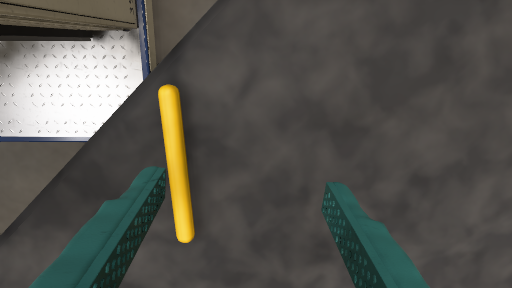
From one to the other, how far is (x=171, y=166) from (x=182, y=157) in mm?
13

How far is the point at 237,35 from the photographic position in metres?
0.285

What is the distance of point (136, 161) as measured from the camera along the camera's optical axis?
12.50 inches

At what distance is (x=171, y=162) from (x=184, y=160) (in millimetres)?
12

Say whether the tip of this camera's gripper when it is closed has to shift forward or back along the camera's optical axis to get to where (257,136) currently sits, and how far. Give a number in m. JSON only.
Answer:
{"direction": "forward", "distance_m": 0.147}

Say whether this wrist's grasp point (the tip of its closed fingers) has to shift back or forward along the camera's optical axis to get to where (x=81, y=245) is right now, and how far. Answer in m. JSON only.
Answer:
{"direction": "back", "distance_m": 0.070}

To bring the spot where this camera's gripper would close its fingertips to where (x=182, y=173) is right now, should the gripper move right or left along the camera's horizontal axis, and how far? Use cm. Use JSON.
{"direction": "left", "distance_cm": 6.4}

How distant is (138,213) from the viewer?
0.120 m

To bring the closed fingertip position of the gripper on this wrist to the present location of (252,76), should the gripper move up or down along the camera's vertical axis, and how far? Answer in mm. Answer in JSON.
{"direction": "up", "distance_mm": 85}

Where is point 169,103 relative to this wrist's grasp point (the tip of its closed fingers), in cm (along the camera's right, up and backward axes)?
(-7.0, 5.9, -11.8)

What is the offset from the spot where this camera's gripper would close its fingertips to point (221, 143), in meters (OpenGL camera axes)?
(-0.028, 0.024, -0.148)

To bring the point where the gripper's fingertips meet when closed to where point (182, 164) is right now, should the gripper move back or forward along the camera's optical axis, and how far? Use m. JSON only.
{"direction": "forward", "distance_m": 0.137}

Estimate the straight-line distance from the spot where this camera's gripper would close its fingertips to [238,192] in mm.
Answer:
167

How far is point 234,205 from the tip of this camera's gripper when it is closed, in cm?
17.4

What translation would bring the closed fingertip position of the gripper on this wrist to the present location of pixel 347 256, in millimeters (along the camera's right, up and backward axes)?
(41, -21, 39)

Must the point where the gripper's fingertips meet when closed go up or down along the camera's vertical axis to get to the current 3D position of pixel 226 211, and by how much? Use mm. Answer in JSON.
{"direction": "down", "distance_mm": 47}

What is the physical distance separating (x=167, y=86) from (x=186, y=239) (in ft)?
0.496

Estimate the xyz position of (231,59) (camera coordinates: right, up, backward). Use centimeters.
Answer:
(-2.2, 7.6, -29.1)

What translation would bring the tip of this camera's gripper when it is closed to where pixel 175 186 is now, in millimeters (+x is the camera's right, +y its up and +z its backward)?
(-71, -17, -141)

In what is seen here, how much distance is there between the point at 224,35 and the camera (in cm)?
28.5
